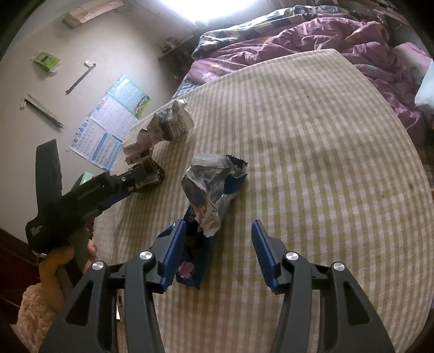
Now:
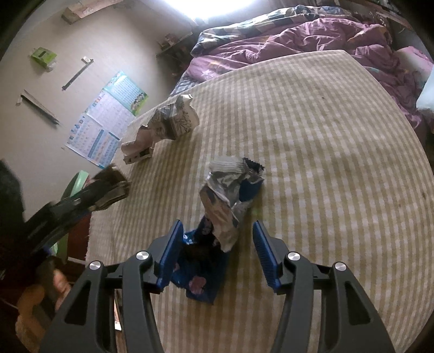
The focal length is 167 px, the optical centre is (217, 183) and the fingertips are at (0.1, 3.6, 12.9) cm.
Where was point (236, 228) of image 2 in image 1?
[217, 216]
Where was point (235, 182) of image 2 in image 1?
[219, 177]
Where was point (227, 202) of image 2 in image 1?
[205, 192]
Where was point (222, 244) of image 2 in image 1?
[205, 230]
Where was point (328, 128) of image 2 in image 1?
[310, 125]
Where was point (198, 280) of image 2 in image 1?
[187, 266]
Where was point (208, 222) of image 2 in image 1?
[192, 210]
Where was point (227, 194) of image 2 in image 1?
[210, 186]
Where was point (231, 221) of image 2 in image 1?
[210, 209]
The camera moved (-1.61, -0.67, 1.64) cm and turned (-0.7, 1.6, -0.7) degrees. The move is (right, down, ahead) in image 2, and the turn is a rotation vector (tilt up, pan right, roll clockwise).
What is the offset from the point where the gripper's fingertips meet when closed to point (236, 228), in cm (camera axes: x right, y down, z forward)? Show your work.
Same point in image 1: (217, 216)
Lens distortion: small
Corrected for the turn = (217, 216) rotated by (0.7, -1.6, 0.7) degrees = (212, 214)
Shift in x = 212 − 236 = -24 px
Pixels from centre = 212 − 217 = -5 px
Depth = (focal length × move right − pixels from centre × move ahead) ÷ shift = (167 × (-1.61) − (-5) × 1.64) ÷ (-24) = (-268.87 − (-8.2)) ÷ (-24) = -260.67 ÷ (-24) = 10.9 cm
Right of the camera = (x − centre x) × depth ÷ focal length = (236 − 217) × 10.9 ÷ 167 = 1.2 cm
Down from the camera = (y − centre y) × depth ÷ focal length = (228 − 183) × 10.9 ÷ 167 = 2.9 cm
Offset = (right, down, depth) − fingertips = (1.2, 2.9, 10.9) − (0.1, 3.6, 12.9) = (1.1, -0.7, -2.0) cm
Between the fingers? maybe
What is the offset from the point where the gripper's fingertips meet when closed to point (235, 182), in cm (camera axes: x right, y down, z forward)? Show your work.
Same point in image 1: (219, 177)
Lens distortion: small
Corrected for the turn = (219, 177) rotated by (0.7, -1.6, 0.7) degrees = (214, 175)
Shift in x = 214 − 235 = -21 px
Pixels from centre = 214 − 217 = -3 px
Depth = (focal length × move right − pixels from centre × move ahead) ÷ shift = (167 × (-1.61) − (-3) × 1.64) ÷ (-21) = (-268.87 − (-4.92)) ÷ (-21) = -263.95 ÷ (-21) = 12.6 cm
Right of the camera = (x − centre x) × depth ÷ focal length = (235 − 217) × 12.6 ÷ 167 = 1.4 cm
Down from the camera = (y − centre y) × depth ÷ focal length = (182 − 183) × 12.6 ÷ 167 = -0.1 cm
Offset = (right, down, depth) − fingertips = (1.4, -0.1, 12.6) − (0.1, 3.6, 12.9) = (1.3, -3.7, -0.3) cm
Between the fingers? no
